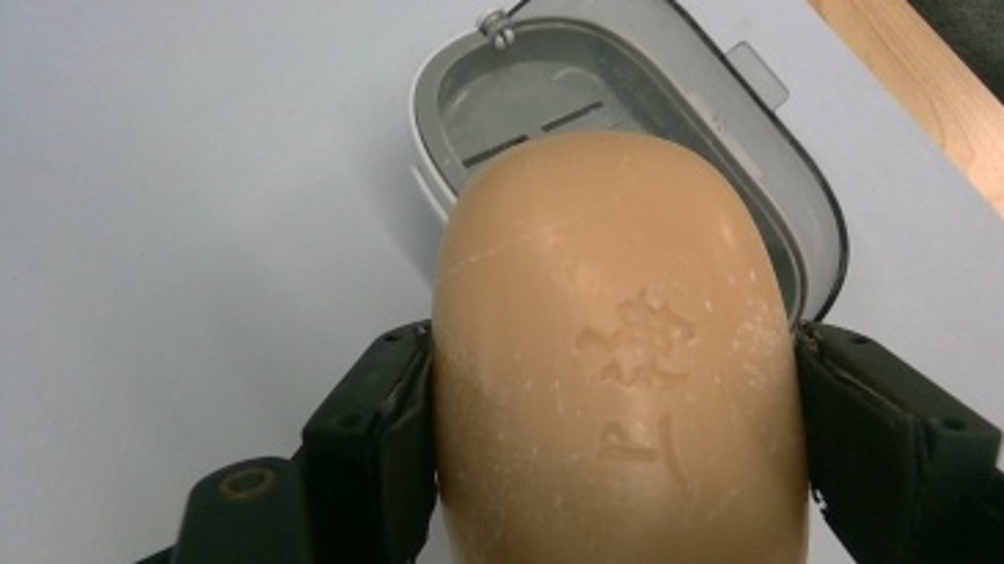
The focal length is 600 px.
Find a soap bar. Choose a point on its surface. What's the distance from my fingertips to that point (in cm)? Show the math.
Where the fingertips would meet: pixel (615, 364), depth ≈ 11.2 cm
Soap bar: pixel (620, 436), depth ≈ 7.4 cm
Ahead = object depth − fingertip depth = 7.4 − 11.2 = -3.8 cm
Right of the fingertips ≈ -0.2 cm
Down from the fingertips ≈ 0.7 cm
Distance = √(ahead² + right² + down²) = √((-3.8)² + (-0.2)² + 0.7²) = 3.9 cm
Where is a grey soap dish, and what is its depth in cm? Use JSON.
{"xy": [570, 64], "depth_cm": 19.0}
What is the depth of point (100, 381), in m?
0.182
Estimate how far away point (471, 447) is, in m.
0.081
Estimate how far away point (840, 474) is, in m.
0.082
